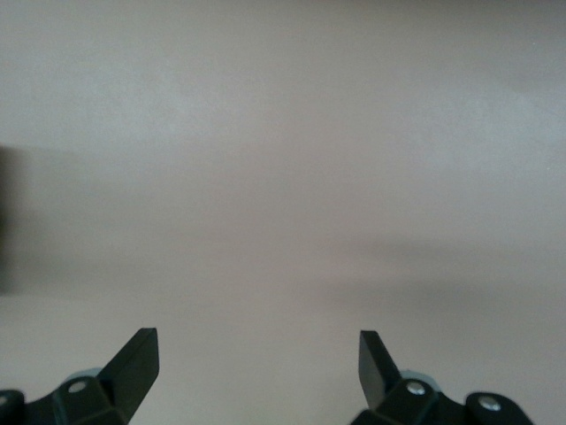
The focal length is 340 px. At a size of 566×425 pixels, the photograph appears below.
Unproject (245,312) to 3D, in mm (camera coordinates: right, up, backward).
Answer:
(-68, -168, -584)

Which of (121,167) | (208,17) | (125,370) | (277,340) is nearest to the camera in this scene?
(125,370)

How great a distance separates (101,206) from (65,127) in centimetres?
13.6

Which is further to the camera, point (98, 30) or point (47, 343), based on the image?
point (47, 343)

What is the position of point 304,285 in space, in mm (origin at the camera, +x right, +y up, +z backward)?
(33, -121, -577)

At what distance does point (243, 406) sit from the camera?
0.611m

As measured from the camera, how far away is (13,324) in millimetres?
586

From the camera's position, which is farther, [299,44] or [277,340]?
[277,340]

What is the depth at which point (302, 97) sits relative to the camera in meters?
0.531

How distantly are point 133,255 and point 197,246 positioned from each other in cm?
11.0

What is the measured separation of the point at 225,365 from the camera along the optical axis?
59.9 cm

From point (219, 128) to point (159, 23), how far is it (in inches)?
7.07

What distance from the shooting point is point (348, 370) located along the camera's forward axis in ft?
1.971

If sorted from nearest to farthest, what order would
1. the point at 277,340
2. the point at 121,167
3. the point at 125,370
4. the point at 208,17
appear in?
1. the point at 125,370
2. the point at 208,17
3. the point at 121,167
4. the point at 277,340

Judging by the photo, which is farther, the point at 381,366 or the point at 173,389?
the point at 173,389

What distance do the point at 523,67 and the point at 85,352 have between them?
86.2 cm

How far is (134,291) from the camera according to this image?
22.78 inches

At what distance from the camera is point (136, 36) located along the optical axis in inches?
20.38

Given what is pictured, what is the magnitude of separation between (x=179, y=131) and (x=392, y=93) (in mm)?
339

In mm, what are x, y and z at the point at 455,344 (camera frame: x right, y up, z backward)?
(296, -229, -593)

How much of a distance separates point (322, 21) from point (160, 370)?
0.635m

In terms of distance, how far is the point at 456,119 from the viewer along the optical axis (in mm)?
536

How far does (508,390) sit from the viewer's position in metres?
0.606
